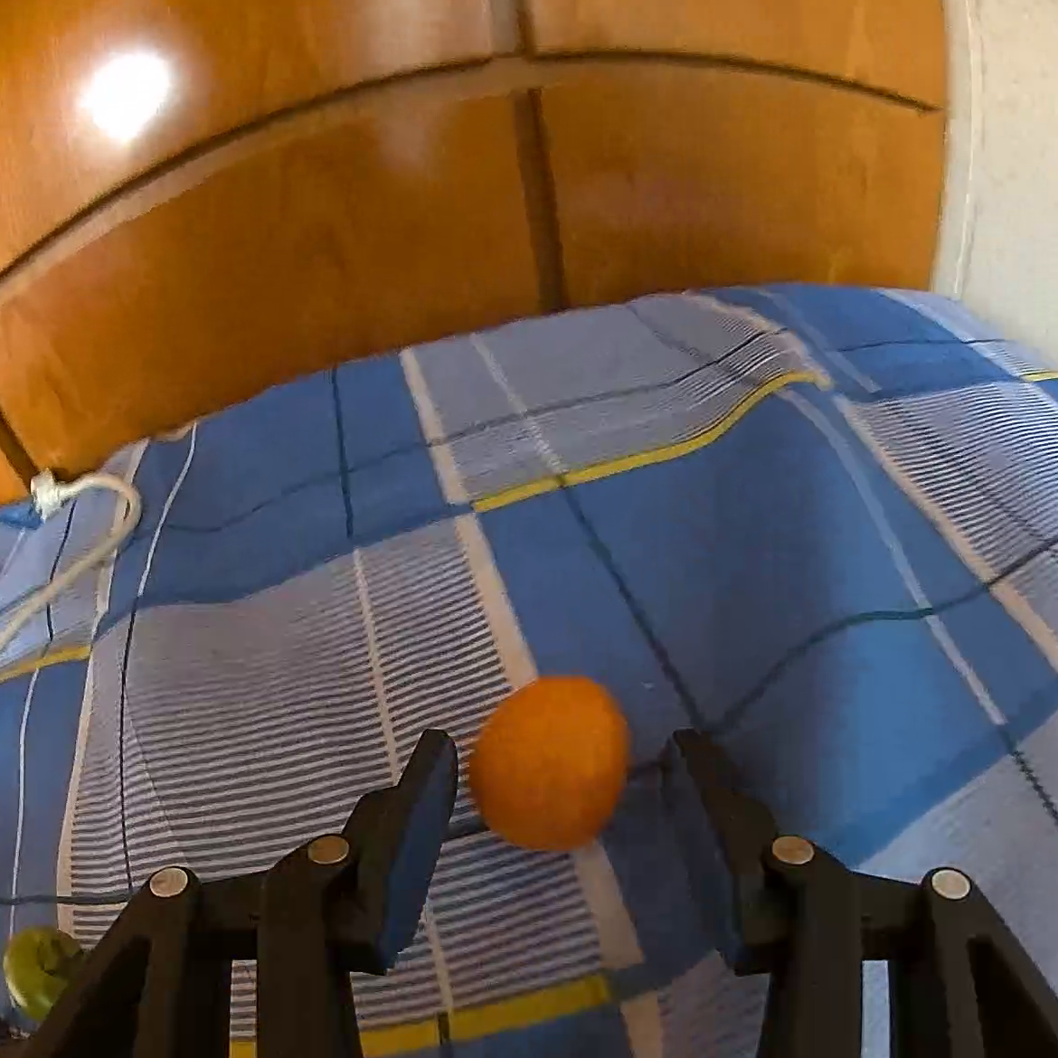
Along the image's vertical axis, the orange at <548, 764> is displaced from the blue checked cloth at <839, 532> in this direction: down.
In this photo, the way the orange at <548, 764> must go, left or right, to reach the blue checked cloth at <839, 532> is right.
